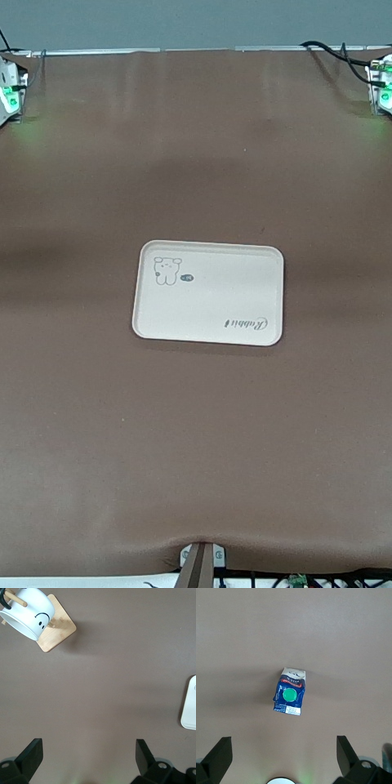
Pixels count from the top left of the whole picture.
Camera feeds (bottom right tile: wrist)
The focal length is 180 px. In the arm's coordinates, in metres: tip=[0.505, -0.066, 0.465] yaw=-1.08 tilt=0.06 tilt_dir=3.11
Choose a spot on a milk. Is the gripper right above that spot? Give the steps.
Milk: at (290, 693)
Spot straight below the gripper: (295, 669)
Offset right in the image ≈ -0.008 m
Offset up in the image ≈ -0.032 m
Image right, in the arm's axes = (cos(yaw), sin(yaw)) = (cos(-1.08), sin(-1.08)) = (0.471, -0.882)
Image up, in the arm's axes = (-sin(yaw), cos(yaw)) = (0.882, 0.471)
Move = offset right × image right + offset up × image up = -0.008 × (0.471, -0.882) + (-0.032) × (0.882, 0.471) = (-0.032, -0.008) m
Goal = tip + move = (0.505, -0.066) + (-0.032, -0.008) = (0.473, -0.074) m
Length of the move = √((-0.032)² + (-0.008)²) = 0.033 m
Lined up (within 0.02 m)? 0.033 ≥ 0.02, so no
